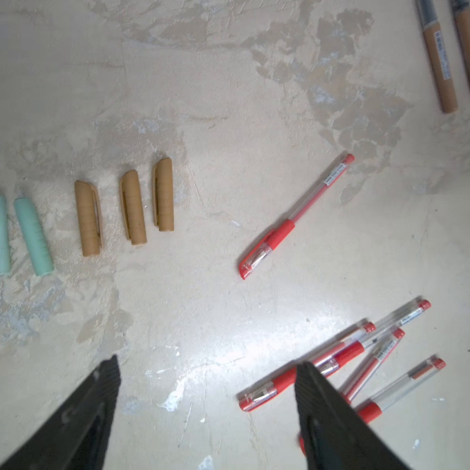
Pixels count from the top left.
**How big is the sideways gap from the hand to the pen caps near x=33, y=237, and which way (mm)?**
Best guess: 131 mm left.

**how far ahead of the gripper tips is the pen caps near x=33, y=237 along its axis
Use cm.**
11.9 cm.

